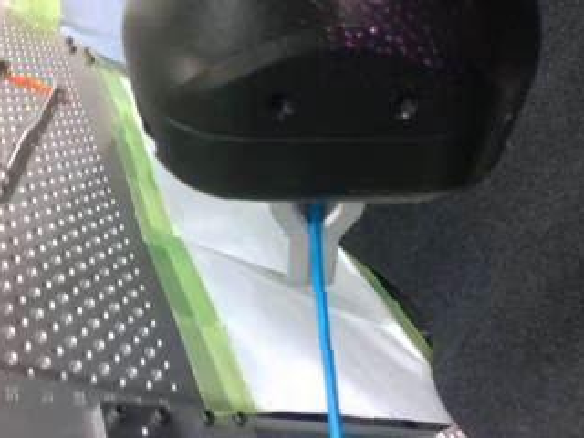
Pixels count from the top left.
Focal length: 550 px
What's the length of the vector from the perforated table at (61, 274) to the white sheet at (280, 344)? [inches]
8.5 in
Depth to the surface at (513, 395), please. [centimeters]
58.6 cm
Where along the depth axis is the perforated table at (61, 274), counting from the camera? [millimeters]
400 mm
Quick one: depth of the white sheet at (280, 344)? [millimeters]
523 mm
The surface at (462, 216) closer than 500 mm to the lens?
No
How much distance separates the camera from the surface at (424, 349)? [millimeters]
770 mm
